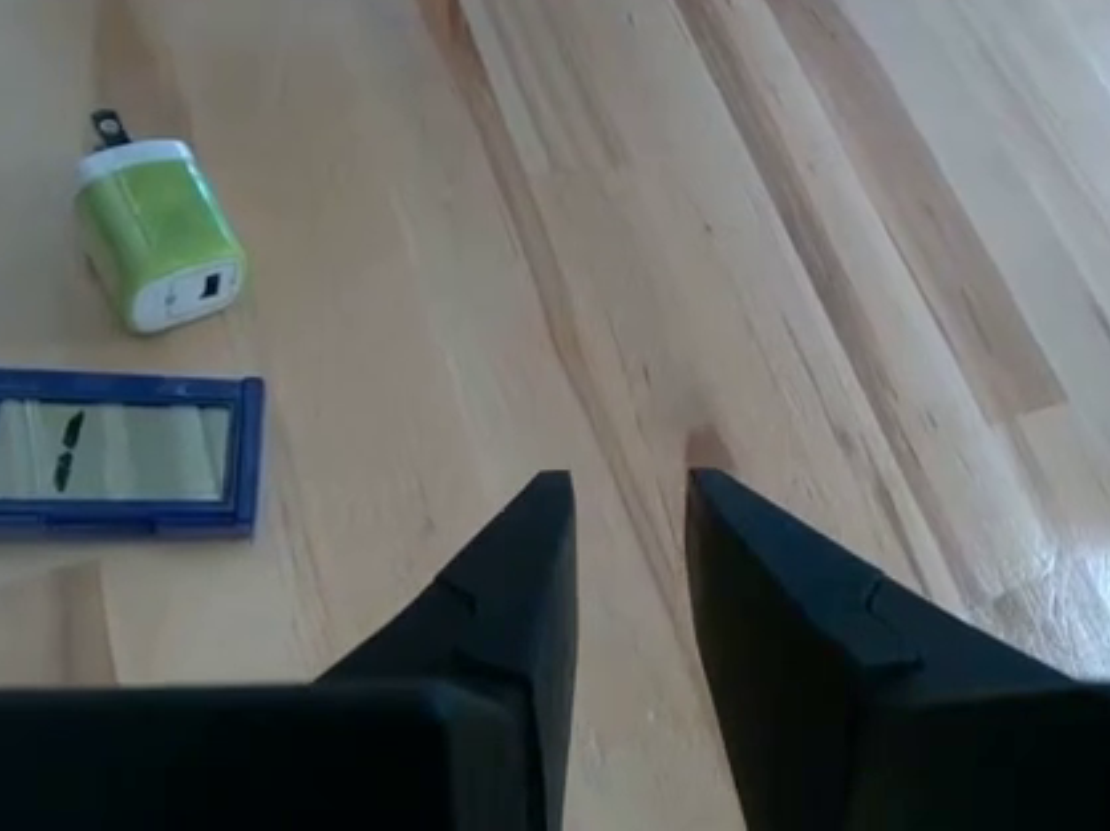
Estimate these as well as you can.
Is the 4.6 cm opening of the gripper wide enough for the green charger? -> Yes.
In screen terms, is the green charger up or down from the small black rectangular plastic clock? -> up
